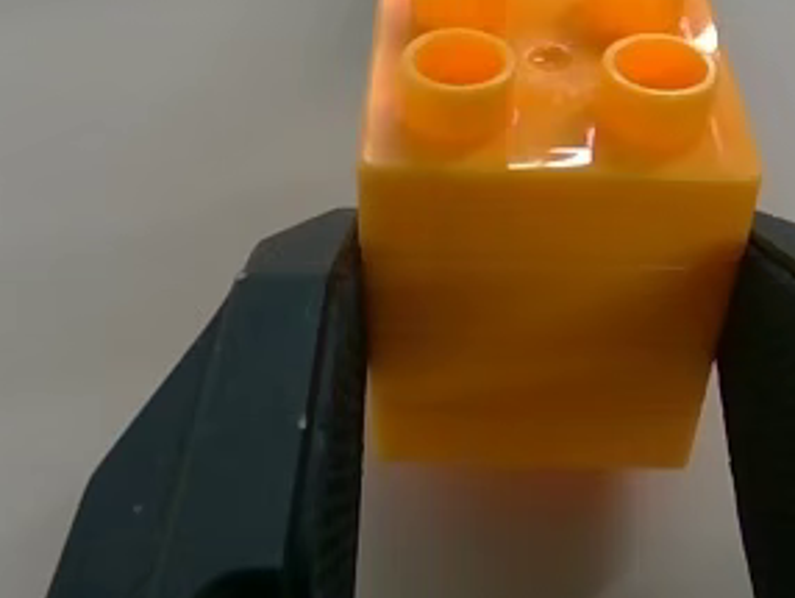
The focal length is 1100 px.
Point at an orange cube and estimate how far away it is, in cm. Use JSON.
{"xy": [557, 165], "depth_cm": 8.4}
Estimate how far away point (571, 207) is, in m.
0.09
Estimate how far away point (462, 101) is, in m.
0.08
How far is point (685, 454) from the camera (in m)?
0.10
